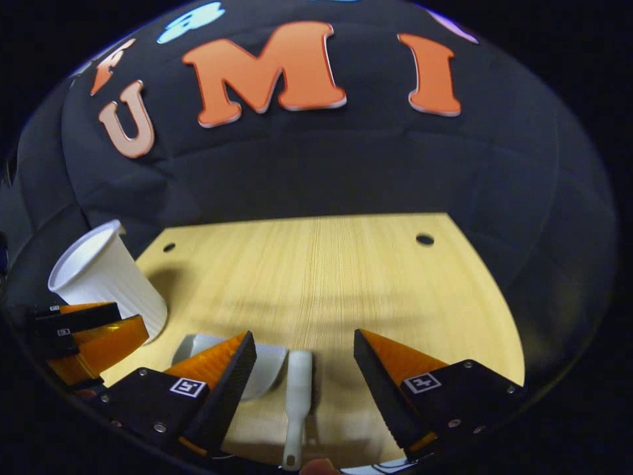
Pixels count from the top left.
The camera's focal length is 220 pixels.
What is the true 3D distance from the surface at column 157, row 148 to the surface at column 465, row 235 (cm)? Approx. 85.2 cm.
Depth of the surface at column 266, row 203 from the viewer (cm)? Approx. 49.6 cm.
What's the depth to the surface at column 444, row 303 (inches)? Approx. 12.5 in.
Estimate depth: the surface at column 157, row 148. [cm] Approx. 33.4 cm.
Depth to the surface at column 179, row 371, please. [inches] Approx. 2.8 in.
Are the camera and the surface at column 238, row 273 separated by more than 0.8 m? No.
